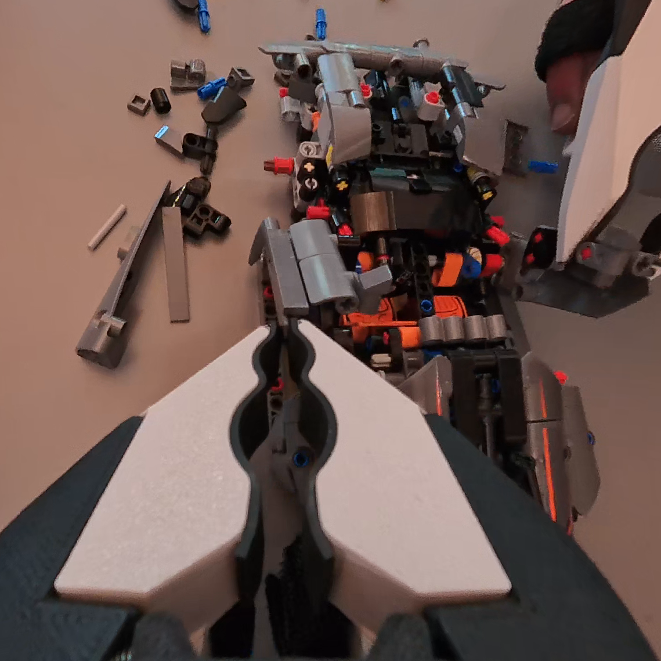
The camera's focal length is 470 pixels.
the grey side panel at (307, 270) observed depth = 15.7 cm
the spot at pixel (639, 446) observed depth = 24.3 cm
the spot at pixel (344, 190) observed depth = 19.1 cm
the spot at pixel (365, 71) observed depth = 23.9 cm
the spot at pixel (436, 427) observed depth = 9.3 cm
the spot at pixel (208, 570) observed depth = 6.2 cm
